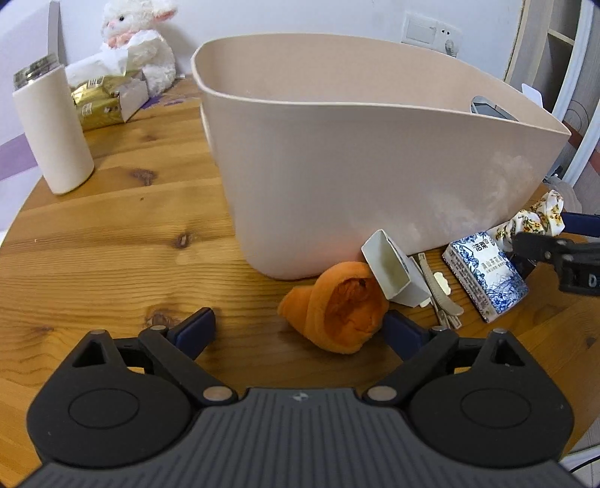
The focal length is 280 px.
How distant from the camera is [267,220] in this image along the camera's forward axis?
12.4 cm

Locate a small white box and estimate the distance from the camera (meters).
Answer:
(394, 270), 0.125 meters

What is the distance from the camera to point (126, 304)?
0.515ft

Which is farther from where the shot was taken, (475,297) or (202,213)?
(202,213)

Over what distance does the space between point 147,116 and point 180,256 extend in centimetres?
29.5

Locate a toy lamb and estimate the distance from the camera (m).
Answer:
[139,41], 0.317 m

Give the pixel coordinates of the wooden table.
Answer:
(113, 244)

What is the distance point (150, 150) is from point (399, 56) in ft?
1.000

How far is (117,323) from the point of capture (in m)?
0.147

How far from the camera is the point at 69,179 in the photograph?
0.718 ft

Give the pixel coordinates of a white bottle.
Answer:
(53, 128)

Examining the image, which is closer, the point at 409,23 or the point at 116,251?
the point at 116,251

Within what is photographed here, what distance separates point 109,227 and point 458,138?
253 millimetres

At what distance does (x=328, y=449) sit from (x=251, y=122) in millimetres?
91

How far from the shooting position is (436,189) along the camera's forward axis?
4.95 inches

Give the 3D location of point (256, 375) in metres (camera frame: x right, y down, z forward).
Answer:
(-0.024, 0.070, 0.137)

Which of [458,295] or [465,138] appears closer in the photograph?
[465,138]

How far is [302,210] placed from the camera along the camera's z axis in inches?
4.58

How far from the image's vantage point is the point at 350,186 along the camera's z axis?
0.110 meters

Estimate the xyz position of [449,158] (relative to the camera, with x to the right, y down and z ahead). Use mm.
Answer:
(67, -39, 109)

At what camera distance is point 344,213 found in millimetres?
124

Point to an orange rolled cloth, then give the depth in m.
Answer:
(338,308), 0.140 m
